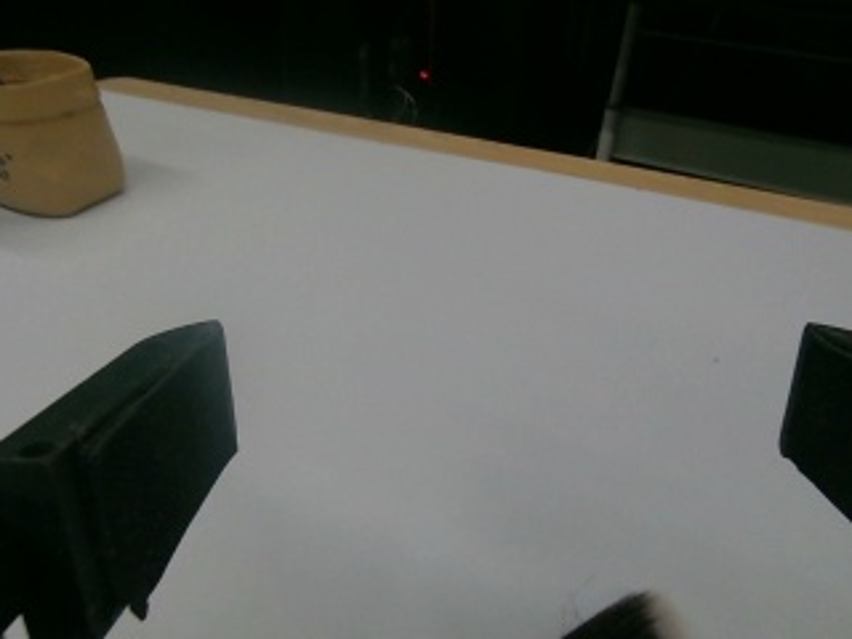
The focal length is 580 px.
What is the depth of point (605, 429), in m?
0.222
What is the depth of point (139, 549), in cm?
6.7
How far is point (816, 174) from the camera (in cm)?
144.9
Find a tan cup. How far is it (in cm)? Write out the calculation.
Position in the image: (38, 145)
Endpoints: (5, 52), (62, 215)
Span in pixels = sqrt((62 - 5)^2 + (215 - 52)^2) = 173 px
Physical span ≈ 10.2 cm
Depth = focal length * physical span / span in pixels = 580 * 10.2 / 173 = 34.2 cm
